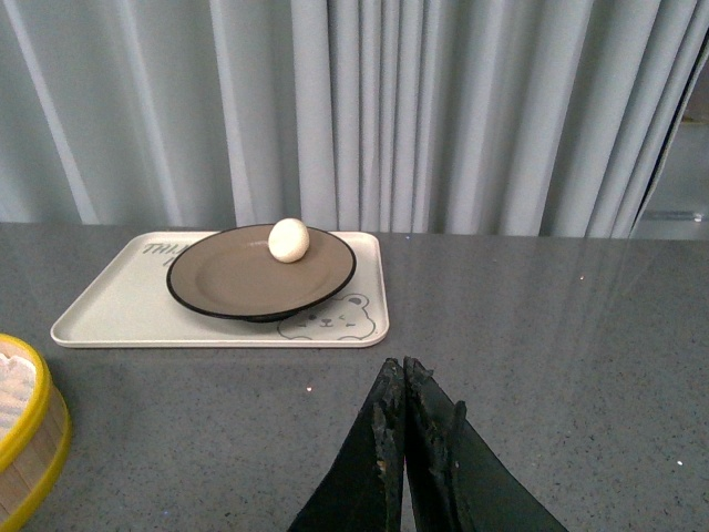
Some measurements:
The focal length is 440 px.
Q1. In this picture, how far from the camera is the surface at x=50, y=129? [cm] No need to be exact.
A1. Close to 65 centimeters.

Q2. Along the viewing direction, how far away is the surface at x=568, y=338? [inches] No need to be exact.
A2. I'd estimate 19 inches.

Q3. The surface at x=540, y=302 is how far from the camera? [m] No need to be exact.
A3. It's roughly 0.56 meters from the lens.

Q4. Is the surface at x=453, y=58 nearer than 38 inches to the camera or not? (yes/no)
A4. yes

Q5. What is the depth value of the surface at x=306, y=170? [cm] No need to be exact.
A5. Approximately 68 centimeters.

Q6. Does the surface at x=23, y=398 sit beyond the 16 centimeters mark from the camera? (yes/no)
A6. yes

